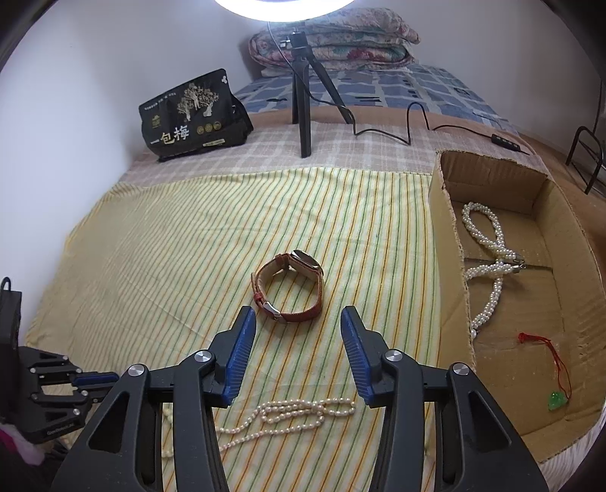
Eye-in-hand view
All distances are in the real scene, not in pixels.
Going straight from pixel (484, 242) to pixel (340, 238) covers 0.143 m.
Going straight from pixel (147, 97) to pixel (147, 182) covers 0.344 m.
Going straight from pixel (168, 423) to pixel (464, 254) covers 0.301 m.
Pixel (340, 238) lies at roughly 0.216 m from the camera.
Depth comparison of pixel (464, 254) and pixel (147, 182): the farther is pixel (147, 182).
In this image, the depth of pixel (443, 85) is roughly 0.601 m.
